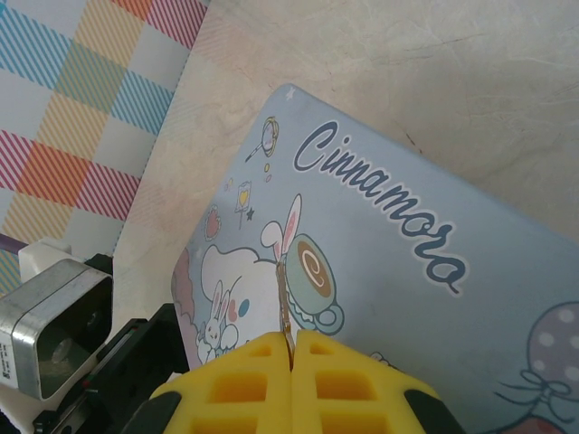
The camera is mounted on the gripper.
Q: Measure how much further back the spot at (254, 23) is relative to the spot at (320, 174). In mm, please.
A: 289
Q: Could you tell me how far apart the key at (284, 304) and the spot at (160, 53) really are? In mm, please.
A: 663
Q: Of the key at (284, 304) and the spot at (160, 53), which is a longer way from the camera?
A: spot at (160, 53)
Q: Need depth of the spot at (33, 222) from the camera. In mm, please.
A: 602
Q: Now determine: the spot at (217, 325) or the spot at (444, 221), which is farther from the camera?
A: spot at (217, 325)
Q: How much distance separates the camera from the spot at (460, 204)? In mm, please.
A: 94
